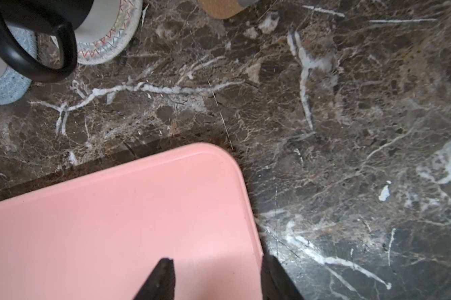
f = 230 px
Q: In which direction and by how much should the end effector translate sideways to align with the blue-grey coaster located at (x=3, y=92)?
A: 22.7 cm to the left.
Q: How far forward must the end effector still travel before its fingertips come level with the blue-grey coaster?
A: Approximately 18.0 cm.
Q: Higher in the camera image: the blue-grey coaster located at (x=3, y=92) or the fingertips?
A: The blue-grey coaster located at (x=3, y=92).
